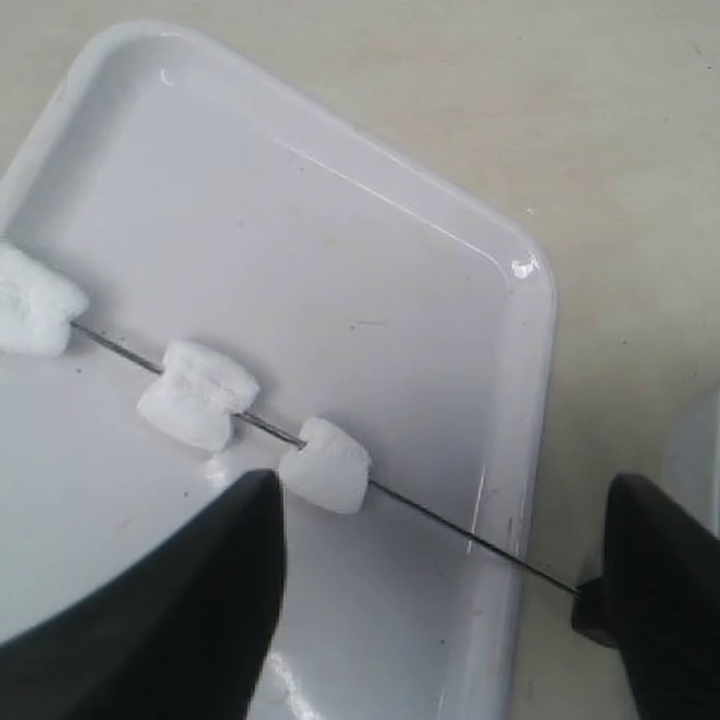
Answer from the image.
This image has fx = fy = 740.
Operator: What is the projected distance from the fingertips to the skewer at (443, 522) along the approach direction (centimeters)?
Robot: 11.2
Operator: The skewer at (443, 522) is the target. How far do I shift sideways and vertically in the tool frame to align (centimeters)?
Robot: 0.1 to the left / 8.0 down
